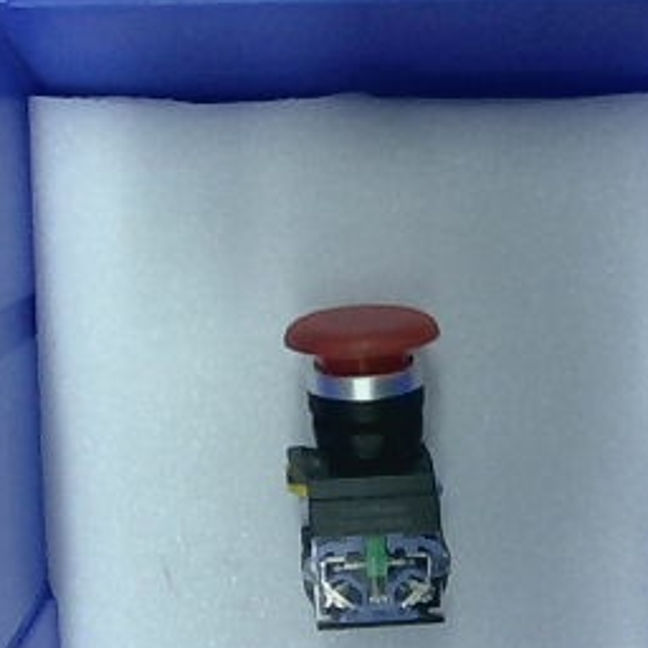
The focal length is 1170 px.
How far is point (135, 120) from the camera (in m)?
0.303
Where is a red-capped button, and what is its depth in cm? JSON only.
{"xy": [358, 340], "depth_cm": 27.8}
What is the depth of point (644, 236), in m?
0.306
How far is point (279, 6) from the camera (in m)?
0.266
